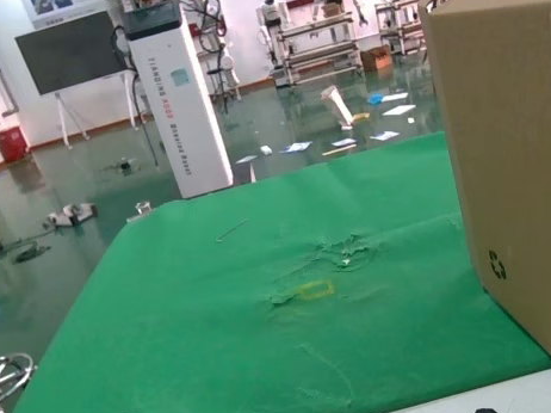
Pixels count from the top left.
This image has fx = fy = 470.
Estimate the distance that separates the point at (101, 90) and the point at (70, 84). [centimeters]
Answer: around 31.0 cm
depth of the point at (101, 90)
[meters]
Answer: around 4.935 m
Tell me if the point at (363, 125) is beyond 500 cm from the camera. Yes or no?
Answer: no
